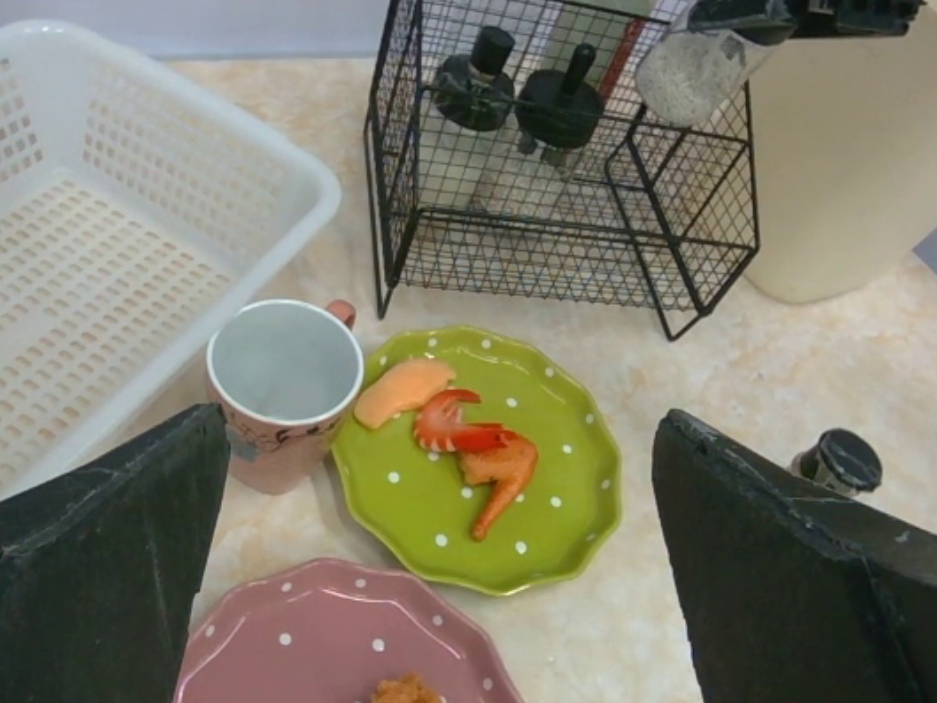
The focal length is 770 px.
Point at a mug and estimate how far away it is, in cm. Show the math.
Location: (280, 355)
Endpoints: (284, 300), (284, 491)
Apparent size = 491 − 300 = 191 px
Physical size ≈ 11.3 cm
Depth = focal length × physical size ÷ apparent size = 770 × 11.3 ÷ 191 = 45.6 cm
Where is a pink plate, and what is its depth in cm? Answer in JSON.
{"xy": [333, 625], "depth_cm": 41.4}
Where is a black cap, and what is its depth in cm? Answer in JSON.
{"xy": [558, 112], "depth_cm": 53.2}
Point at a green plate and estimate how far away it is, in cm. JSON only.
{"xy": [411, 502], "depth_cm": 47.3}
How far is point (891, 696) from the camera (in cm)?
7.0
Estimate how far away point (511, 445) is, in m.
0.48
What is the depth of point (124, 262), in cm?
54.0
